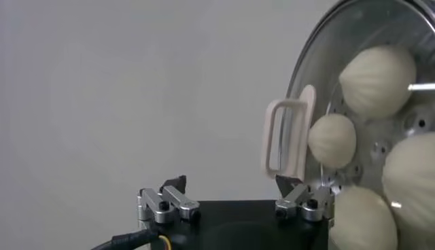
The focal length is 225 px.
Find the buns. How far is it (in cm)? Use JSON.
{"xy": [378, 81], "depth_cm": 22.0}
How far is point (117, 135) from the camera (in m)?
0.59
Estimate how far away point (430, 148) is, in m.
0.16
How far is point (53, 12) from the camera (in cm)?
55.0
